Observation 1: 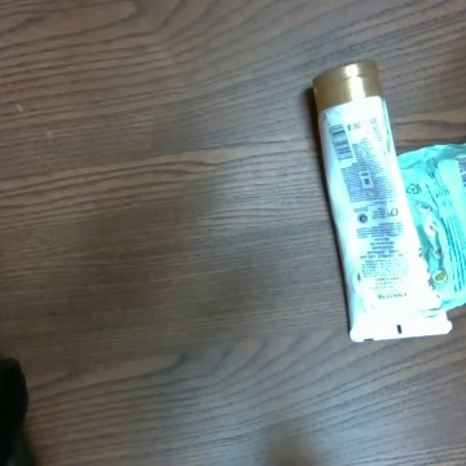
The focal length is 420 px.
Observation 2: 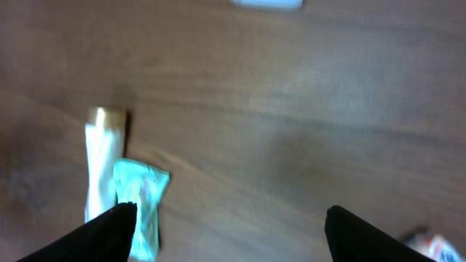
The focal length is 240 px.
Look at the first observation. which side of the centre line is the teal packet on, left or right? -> Right.
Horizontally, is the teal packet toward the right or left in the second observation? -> Left.
